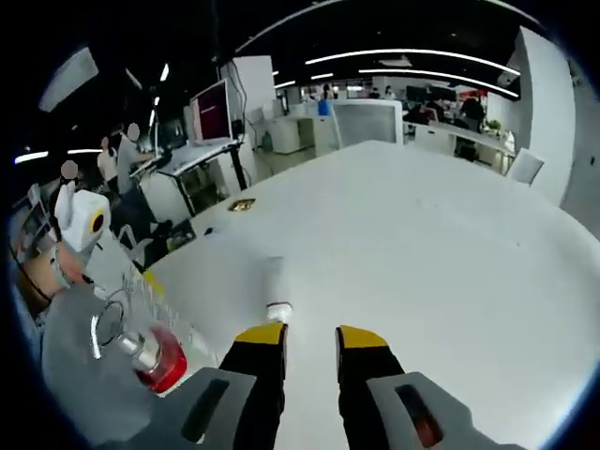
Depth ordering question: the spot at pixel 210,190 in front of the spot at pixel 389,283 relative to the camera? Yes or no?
No.
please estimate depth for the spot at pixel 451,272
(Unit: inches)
9.7
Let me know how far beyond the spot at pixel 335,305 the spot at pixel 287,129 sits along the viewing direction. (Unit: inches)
117.6
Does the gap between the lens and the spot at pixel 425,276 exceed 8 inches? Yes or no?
Yes.
